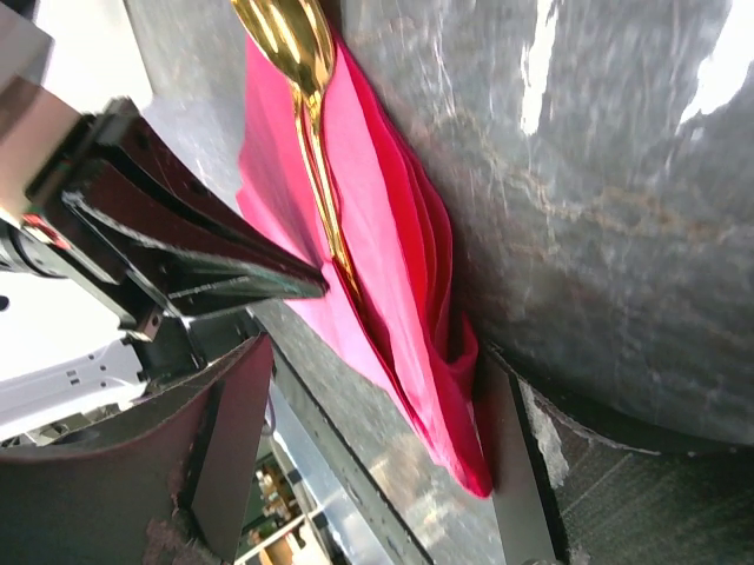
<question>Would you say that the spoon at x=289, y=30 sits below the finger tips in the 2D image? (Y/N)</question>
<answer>N</answer>
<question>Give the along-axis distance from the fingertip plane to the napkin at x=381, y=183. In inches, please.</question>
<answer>1.2in</answer>
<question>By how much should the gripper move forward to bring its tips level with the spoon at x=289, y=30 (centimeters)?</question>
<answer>6.5cm</answer>
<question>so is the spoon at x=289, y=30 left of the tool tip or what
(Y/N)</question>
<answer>Y</answer>
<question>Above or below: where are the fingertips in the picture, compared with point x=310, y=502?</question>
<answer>above</answer>
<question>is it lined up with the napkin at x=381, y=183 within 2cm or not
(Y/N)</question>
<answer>N</answer>
